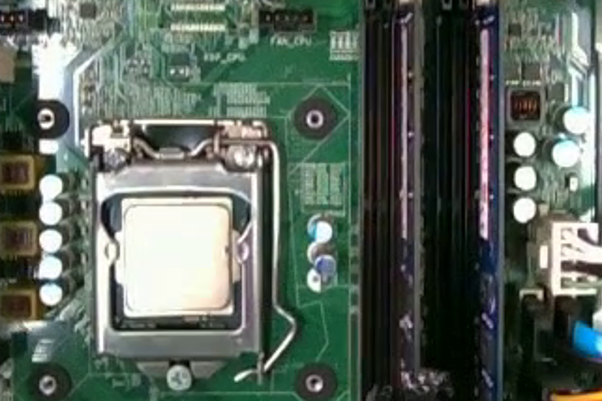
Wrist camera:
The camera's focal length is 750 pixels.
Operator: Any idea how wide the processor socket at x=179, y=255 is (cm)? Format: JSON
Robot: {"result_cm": 4.8}
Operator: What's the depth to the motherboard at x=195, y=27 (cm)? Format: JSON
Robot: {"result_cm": 20.8}
